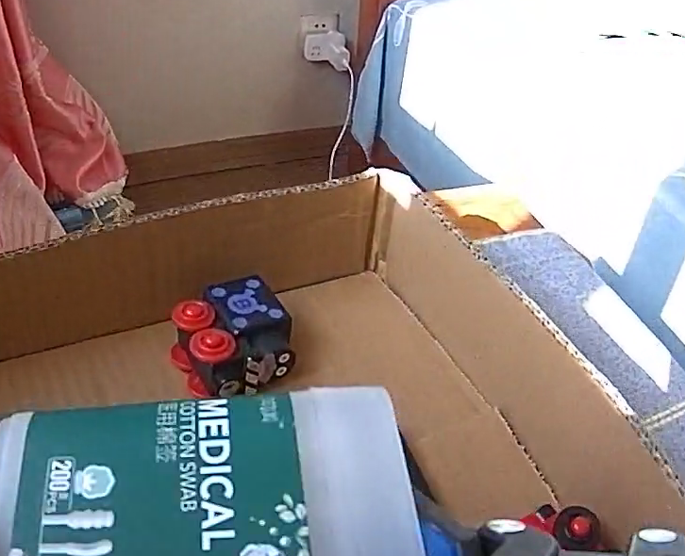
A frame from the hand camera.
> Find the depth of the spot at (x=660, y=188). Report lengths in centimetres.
78.0 cm
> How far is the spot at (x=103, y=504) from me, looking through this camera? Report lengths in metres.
0.107 m
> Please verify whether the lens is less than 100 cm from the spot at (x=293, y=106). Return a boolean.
false
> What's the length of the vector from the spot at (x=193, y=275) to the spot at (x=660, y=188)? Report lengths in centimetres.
64.7 cm
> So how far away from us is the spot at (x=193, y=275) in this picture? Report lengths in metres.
0.336 m
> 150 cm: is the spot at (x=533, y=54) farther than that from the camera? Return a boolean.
false
